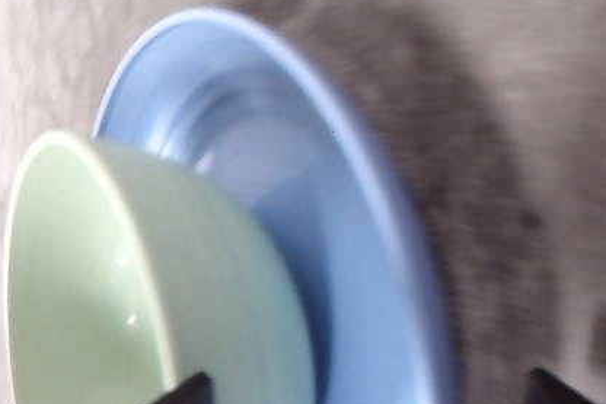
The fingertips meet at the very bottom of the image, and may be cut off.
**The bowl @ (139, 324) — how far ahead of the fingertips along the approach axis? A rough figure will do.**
11 centimeters

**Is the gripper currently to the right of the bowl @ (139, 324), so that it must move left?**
Yes

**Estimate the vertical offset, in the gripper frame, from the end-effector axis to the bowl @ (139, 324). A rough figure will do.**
Down 5 centimeters

